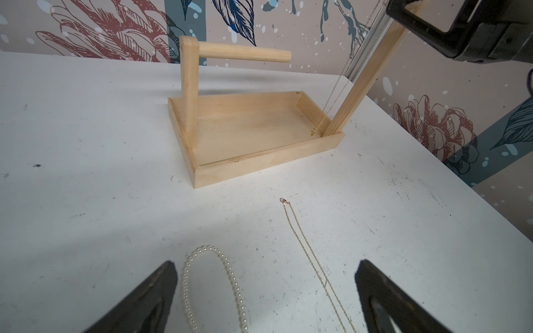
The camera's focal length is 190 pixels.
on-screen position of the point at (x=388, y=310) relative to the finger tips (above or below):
below
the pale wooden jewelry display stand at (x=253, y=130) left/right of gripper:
left
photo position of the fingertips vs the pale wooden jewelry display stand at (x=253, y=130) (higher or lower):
lower
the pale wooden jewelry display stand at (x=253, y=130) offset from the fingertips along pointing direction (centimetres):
29
